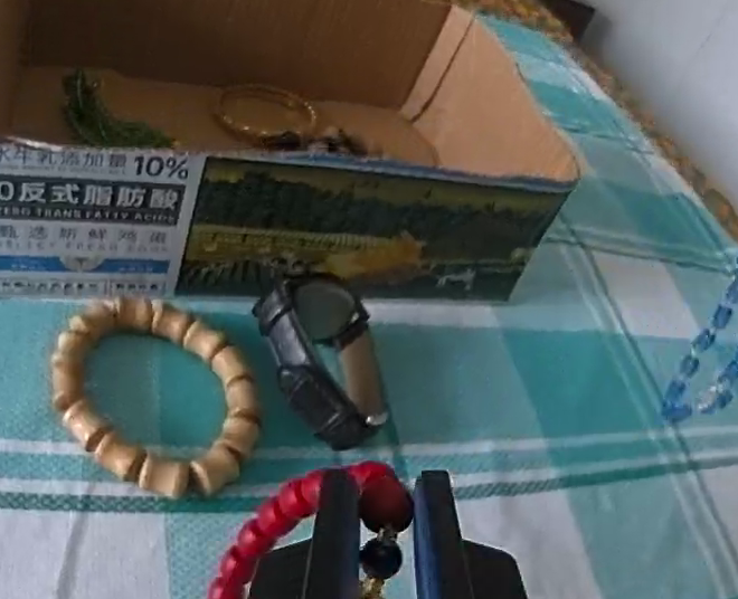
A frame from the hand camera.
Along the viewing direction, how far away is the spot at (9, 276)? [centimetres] 25.8 centimetres
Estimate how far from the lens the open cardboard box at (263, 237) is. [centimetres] 28.7 centimetres
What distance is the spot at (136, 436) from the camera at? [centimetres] 24.4 centimetres
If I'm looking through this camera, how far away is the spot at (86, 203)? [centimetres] 24.5 centimetres
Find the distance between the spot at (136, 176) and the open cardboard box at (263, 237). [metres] 0.064 metres
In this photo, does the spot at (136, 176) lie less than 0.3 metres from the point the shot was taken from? yep
